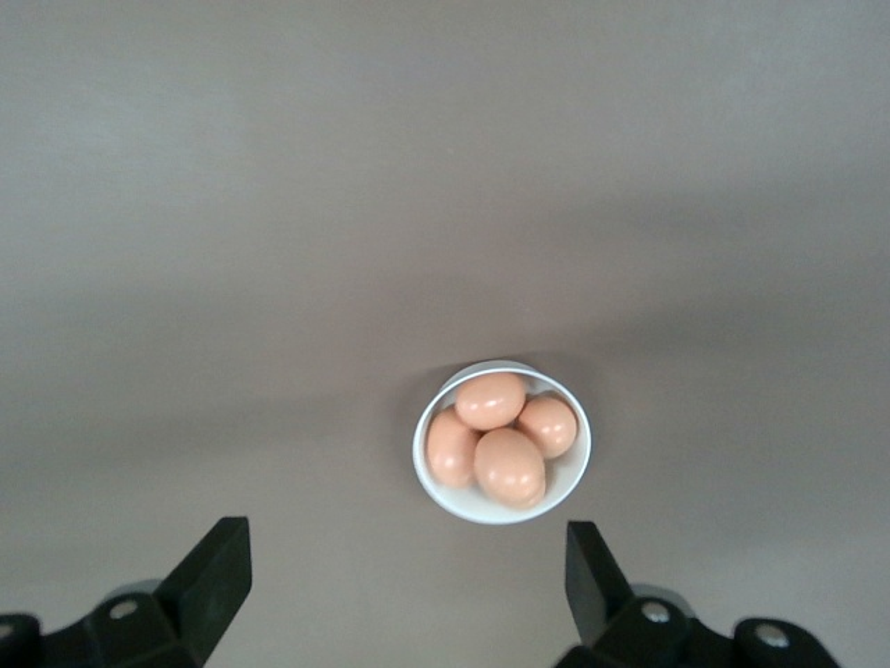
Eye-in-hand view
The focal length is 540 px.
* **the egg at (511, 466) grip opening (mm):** 44
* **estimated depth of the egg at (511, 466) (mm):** 328
